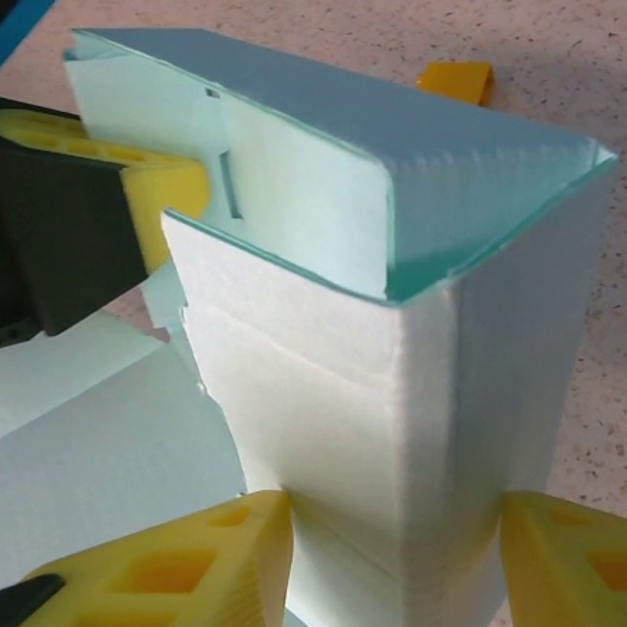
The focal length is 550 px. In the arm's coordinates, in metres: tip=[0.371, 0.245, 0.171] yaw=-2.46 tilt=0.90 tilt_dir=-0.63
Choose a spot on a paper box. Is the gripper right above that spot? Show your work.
Paper box: pixel (399, 392)
Going straight down, the gripper lands at: (395, 517)
Offset right in the picture ≈ 0.012 m
Offset up in the picture ≈ 0.012 m
Picture right, in the arm's axes = (cos(yaw), sin(yaw)) = (cos(-2.46), sin(-2.46)) = (-0.777, -0.630)
Picture up, in the arm's axes = (-sin(yaw), cos(yaw)) = (0.630, -0.777)
Move = offset right × picture right + offset up × picture up = 0.012 × (-0.777, -0.630) + 0.012 × (0.630, -0.777) = (-0.002, -0.017) m
Target = tip + move = (0.371, 0.245) + (-0.002, -0.017) = (0.369, 0.228) m
Distance to move = √((-0.002)² + (-0.017)²) = 0.017 m
Lined up (within 0.02 m)? 0.017 < 0.02, so yes
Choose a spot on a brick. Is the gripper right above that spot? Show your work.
Brick: pixel (454, 79)
Going straight down, the gripper lands at: (395, 517)
Offset right in the picture ≈ -0.006 m (measured parallel to the ground, though from here the point appears right of the landing spot)
Offset up in the picture ≈ 0.235 m
Picture right, in the arm's axes = (cos(yaw), sin(yaw)) = (cos(-2.46), sin(-2.46)) = (-0.777, -0.630)
Picture up, in the arm's axes = (-sin(yaw), cos(yaw)) = (0.630, -0.777)
Move = offset right × picture right + offset up × picture up = -0.006 × (-0.777, -0.630) + 0.235 × (0.630, -0.777) = (0.153, -0.179) m
Target = tip + move = (0.371, 0.245) + (0.153, -0.179) = (0.524, 0.066) m
Distance to move = √(0.153² + (-0.179)²) = 0.235 m
Lined up (within 0.02 m)? 0.235 ≥ 0.02, so no
